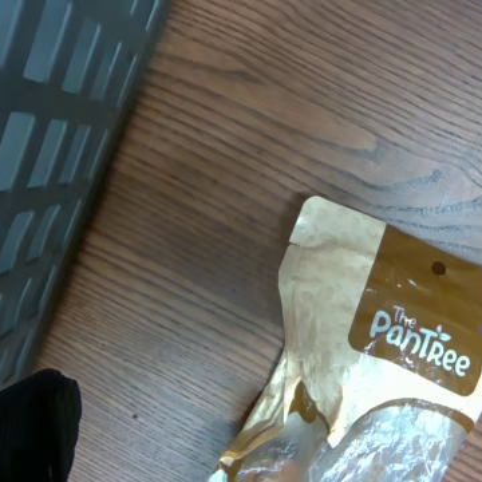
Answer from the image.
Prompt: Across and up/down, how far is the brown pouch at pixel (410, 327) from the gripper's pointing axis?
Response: 2.5 inches to the right, 2.2 inches down

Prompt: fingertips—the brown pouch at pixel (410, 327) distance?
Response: approx. 5.1 inches

